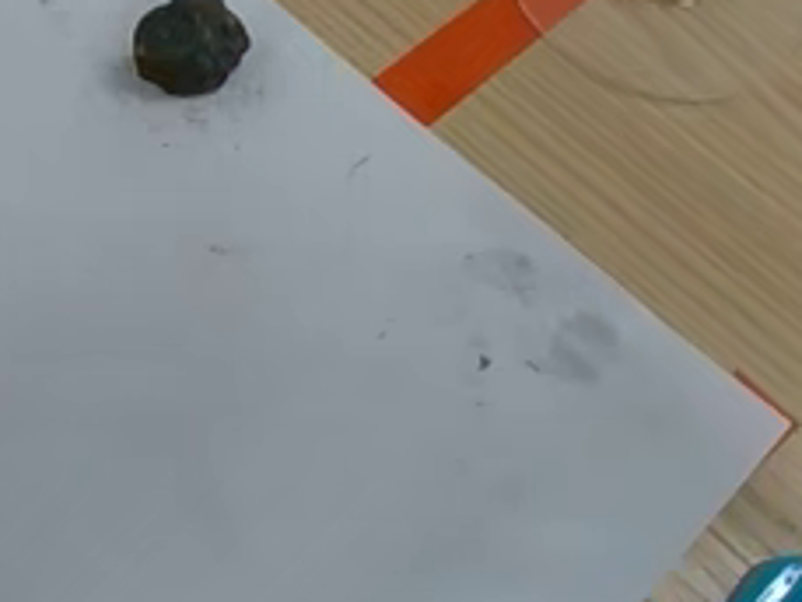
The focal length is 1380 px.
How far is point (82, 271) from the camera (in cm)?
31.4
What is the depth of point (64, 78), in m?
0.343
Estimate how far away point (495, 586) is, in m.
0.286
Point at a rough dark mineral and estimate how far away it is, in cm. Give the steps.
Pixel: (194, 40)
Opposite edges: (149, 83), (224, 8)
Apparent size = sqrt((224 - 149)^2 + (83 - 8)^2) = 106 px
Actual size: about 2.6 cm
Distance from the camera = focal length * actual size / apparent size = 1380 * 2.6 / 106 = 33.8 cm
